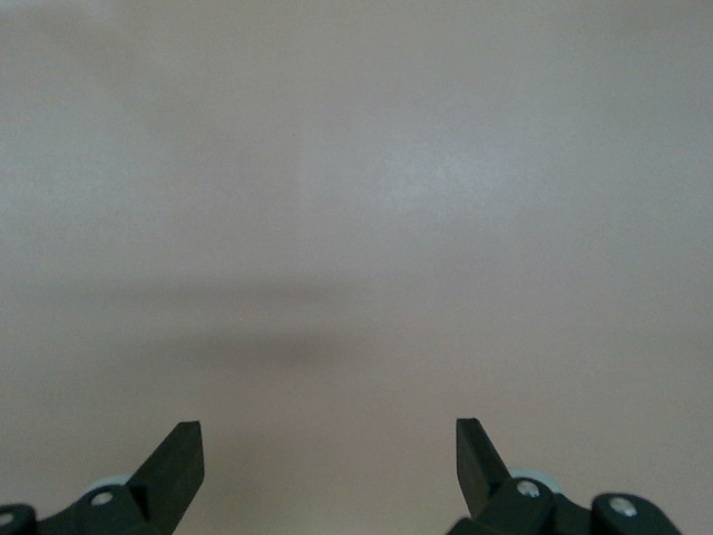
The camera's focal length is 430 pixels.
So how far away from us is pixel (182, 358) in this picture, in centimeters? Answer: about 64.3 cm
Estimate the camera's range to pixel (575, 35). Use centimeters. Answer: about 57.8 cm
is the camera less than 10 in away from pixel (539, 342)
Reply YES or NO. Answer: NO
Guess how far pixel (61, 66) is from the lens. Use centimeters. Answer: about 59.9 cm
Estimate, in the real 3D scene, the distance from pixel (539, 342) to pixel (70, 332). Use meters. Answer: about 0.698 m
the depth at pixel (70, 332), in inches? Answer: about 25.3 in
